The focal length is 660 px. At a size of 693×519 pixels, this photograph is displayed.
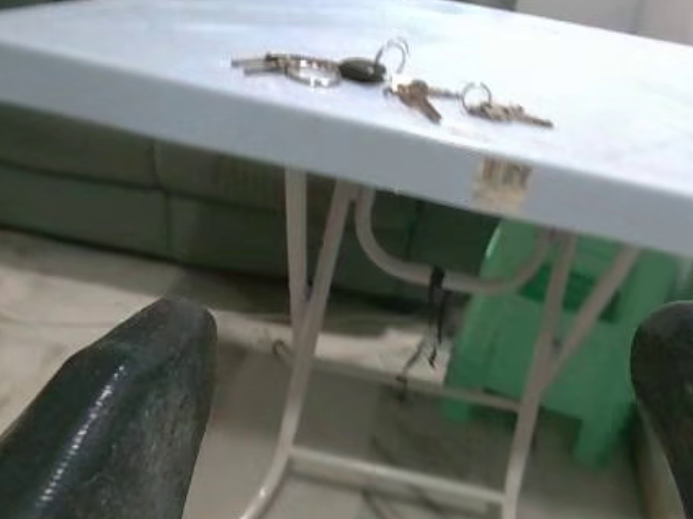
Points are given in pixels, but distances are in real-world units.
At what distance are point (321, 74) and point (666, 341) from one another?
427 mm

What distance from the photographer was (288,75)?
0.47 metres

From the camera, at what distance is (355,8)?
813 millimetres

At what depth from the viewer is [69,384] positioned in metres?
0.07

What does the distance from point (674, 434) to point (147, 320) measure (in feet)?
0.24

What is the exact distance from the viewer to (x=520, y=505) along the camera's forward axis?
1063 mm

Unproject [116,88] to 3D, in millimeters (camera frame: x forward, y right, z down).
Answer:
(438, -148, -110)

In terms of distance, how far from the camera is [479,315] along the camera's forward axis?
1122mm

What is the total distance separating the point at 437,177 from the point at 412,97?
8.2 centimetres

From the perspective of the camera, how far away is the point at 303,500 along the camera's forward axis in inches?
40.06

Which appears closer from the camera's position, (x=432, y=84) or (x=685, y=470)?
(x=685, y=470)

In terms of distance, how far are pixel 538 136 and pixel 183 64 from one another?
24.5cm

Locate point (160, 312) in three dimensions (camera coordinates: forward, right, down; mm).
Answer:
(93, -26, 7)

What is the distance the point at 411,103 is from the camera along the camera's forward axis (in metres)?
0.46

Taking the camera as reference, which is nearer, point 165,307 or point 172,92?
point 165,307

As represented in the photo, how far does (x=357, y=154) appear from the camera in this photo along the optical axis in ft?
1.39

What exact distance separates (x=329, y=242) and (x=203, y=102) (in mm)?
483

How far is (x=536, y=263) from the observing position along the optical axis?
0.88 metres

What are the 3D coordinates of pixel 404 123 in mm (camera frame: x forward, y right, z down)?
(424, 37, -87)
